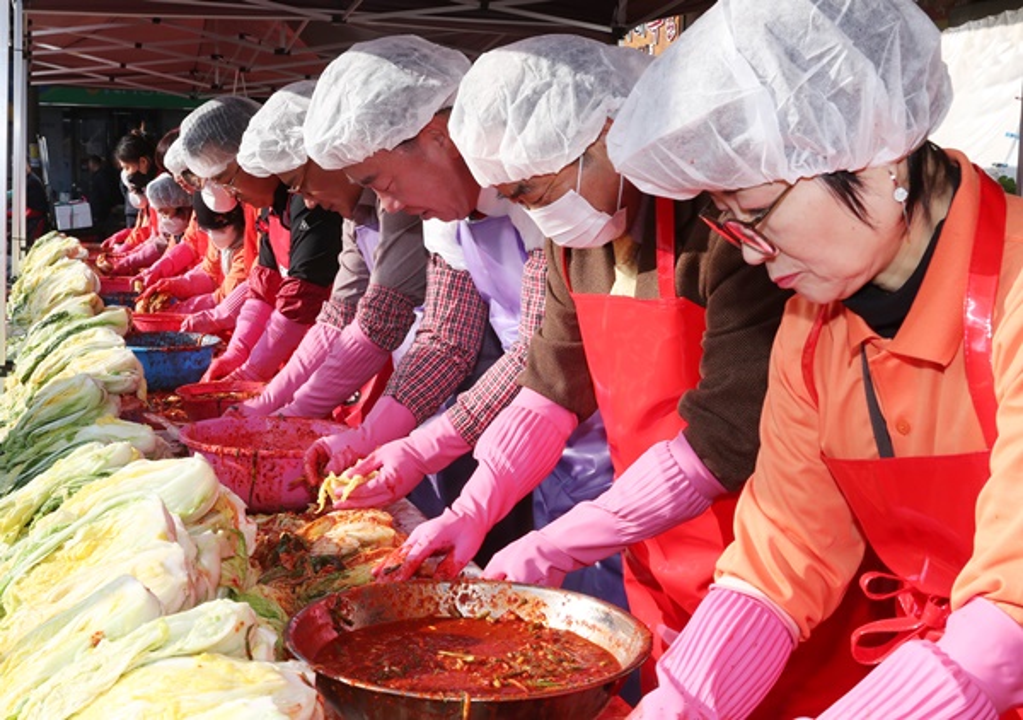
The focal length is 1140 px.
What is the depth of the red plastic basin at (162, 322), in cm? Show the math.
Edge pixels: (131, 320), (184, 320)
True size ≈ 30.2 cm
Size in pixels = 184 - 131 = 53 px
Distance from the camera = focal length × true size / size in pixels = 1140 × 30.2 / 53 = 649.6 cm
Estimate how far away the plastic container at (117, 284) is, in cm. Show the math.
Edge pixels: (100, 284), (133, 285)
True size ≈ 27.7 cm
Size in pixels = √((133 - 100)² + (285 - 284)²) = 33 px
Distance from the camera = focal length × true size / size in pixels = 1140 × 27.7 / 33 = 956.9 cm
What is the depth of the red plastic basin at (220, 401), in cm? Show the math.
Edge pixels: (179, 400), (264, 386)
True size ≈ 34.0 cm
Size in pixels = √((264 - 179)² + (400 - 386)²) = 86 px
Distance from the camera = focal length × true size / size in pixels = 1140 × 34.0 / 86 = 450.7 cm
